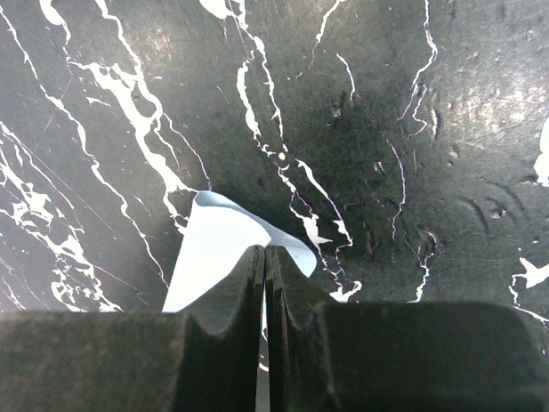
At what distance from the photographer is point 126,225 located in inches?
7.38

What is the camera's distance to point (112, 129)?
158mm

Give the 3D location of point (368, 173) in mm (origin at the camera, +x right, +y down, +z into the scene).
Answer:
(35, -12, 132)

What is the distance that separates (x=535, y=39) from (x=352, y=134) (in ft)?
0.188

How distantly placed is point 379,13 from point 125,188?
0.136 metres

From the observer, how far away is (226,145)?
0.473 feet

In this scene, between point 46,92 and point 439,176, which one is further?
point 46,92

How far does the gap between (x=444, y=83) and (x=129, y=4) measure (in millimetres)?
113

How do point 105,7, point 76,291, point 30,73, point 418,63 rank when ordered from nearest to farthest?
point 418,63 → point 105,7 → point 30,73 → point 76,291

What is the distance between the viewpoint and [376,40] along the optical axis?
109 millimetres

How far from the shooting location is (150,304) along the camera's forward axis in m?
0.219

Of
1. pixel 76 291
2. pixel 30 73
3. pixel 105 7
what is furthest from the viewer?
pixel 76 291

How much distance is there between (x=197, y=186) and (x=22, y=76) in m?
0.094

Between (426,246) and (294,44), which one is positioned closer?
(294,44)

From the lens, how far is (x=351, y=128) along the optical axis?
0.125 m

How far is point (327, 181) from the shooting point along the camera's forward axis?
0.455 ft

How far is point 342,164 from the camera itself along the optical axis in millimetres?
133

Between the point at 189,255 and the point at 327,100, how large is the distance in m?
0.098

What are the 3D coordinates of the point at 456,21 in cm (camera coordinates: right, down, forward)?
(5.3, -5.3, 10.1)

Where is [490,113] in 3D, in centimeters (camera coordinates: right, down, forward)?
(6.8, -2.9, 11.0)

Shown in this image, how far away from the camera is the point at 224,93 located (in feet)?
0.436

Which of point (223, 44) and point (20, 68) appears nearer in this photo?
point (223, 44)

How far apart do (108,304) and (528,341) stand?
0.810 ft
